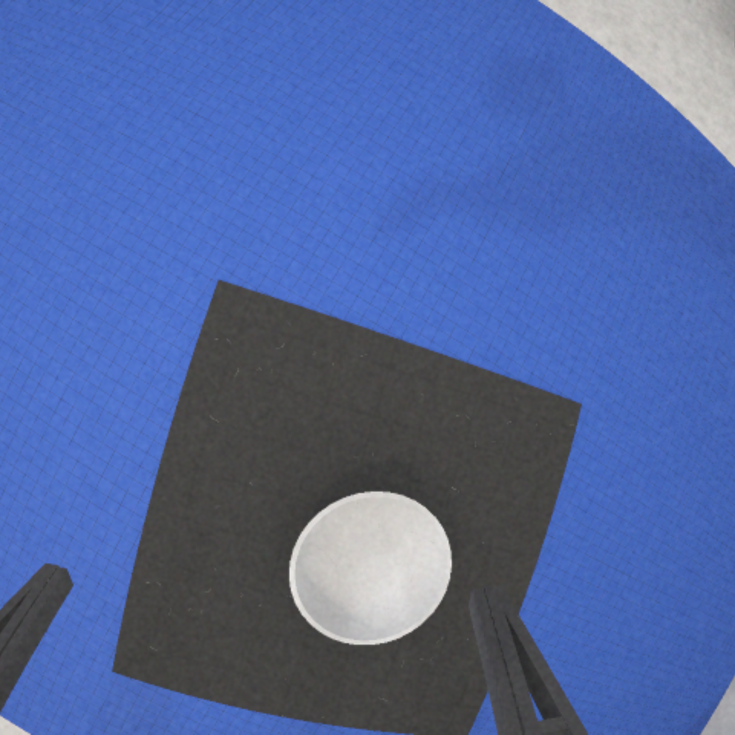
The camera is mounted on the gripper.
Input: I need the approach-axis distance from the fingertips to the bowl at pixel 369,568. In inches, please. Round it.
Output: Close to 7 in.
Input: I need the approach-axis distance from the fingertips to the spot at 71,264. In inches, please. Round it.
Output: Close to 8 in.
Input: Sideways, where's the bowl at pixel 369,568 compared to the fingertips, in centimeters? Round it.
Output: 3 cm to the right or so.
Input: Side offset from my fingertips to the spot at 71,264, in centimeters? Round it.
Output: Approximately 16 cm to the left.
